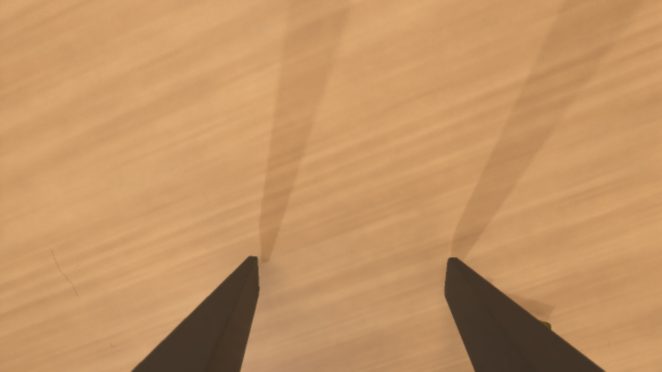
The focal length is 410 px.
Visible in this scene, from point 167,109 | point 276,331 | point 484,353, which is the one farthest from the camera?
point 276,331

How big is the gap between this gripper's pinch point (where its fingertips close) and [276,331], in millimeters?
44

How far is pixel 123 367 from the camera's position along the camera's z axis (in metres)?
0.18

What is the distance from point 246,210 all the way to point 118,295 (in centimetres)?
6.7

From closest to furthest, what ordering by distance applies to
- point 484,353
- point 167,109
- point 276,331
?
point 484,353, point 167,109, point 276,331

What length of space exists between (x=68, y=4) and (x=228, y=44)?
53mm

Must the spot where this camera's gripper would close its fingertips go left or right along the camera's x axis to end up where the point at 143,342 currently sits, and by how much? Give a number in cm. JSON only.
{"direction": "left", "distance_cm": 9.0}

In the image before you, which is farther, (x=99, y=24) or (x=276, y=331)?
(x=276, y=331)

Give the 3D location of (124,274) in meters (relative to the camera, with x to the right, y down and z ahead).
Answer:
(-0.084, 0.036, 0.166)

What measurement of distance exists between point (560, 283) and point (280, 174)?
0.399ft

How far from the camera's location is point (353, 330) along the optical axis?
0.17 metres

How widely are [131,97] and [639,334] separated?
0.23 metres

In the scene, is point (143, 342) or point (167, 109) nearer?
point (167, 109)

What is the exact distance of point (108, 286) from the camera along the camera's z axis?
0.550 feet

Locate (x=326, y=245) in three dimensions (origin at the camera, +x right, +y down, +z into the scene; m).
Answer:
(-0.002, 0.024, 0.161)

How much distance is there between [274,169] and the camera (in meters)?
0.15

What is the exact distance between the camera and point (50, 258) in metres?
0.16

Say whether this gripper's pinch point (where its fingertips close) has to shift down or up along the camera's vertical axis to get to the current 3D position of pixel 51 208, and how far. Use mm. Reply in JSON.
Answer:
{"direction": "up", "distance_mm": 26}

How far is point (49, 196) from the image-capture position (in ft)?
0.51

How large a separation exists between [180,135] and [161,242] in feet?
0.15

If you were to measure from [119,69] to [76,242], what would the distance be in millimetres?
72

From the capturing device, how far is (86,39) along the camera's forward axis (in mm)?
137

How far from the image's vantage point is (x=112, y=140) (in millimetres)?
148

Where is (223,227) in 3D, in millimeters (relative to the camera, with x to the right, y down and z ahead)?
(-42, 16, 159)

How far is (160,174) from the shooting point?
0.499 feet

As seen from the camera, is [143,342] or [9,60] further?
[143,342]

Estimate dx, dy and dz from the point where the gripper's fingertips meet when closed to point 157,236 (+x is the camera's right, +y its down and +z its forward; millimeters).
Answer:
(-76, -15, 0)
